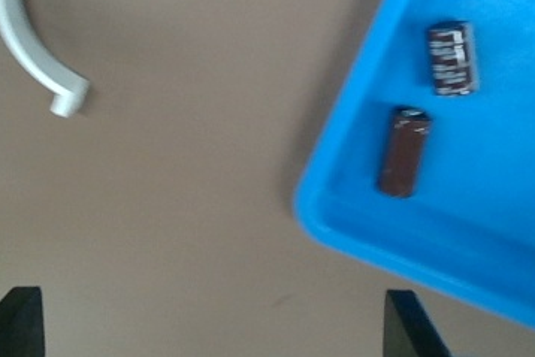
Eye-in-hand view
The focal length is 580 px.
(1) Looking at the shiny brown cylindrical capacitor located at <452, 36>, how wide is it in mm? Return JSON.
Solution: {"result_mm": 27}
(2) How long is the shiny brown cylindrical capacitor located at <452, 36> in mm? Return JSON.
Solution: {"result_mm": 47}
